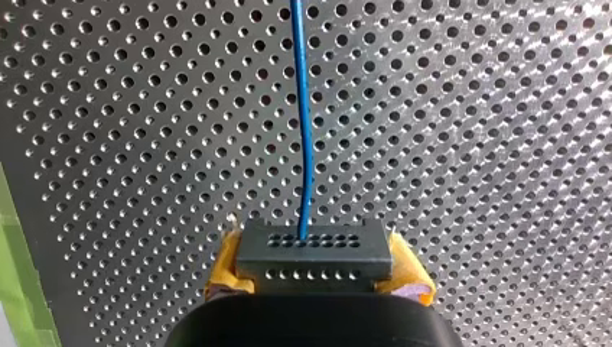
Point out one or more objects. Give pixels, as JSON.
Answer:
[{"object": "black connector", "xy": [313, 252]}, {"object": "blue cable", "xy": [303, 123]}]

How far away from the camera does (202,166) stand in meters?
0.36

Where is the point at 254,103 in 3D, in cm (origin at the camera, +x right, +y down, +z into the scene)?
(-4.1, -6.3, 33.5)

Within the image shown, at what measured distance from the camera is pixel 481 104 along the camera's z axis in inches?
13.46

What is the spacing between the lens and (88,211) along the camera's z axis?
37.2 cm

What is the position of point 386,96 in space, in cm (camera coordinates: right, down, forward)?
(6.1, -6.9, 33.6)

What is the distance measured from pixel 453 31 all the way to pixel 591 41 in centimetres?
10.4

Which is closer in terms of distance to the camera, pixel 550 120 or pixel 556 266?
pixel 550 120

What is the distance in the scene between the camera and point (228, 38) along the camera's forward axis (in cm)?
31.3

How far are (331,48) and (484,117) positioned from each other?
0.441 feet

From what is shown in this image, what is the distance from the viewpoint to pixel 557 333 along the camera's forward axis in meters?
0.45

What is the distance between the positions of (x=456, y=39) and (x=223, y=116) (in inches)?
7.24

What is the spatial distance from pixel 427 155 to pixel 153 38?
0.23m

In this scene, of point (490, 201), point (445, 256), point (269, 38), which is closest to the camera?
point (269, 38)

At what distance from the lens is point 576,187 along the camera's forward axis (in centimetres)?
37.8

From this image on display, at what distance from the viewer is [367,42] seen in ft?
1.05

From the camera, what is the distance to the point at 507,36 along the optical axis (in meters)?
0.32

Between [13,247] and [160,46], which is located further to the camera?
[13,247]
